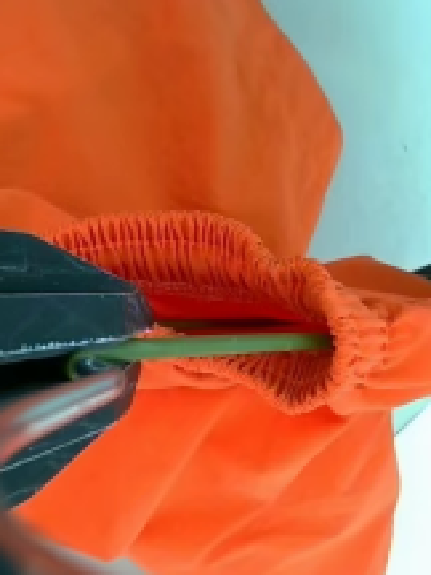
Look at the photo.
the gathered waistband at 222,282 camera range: 11 centimeters.
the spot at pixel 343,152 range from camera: 37 centimeters.
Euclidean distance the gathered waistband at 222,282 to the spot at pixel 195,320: 1 centimeter.
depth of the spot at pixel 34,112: 19 centimeters.
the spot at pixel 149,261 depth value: 12 centimeters.
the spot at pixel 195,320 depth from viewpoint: 11 centimeters.
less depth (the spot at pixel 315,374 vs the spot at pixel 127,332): The spot at pixel 127,332.
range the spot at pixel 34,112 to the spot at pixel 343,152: 23 centimeters.
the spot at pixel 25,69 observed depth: 18 centimeters.
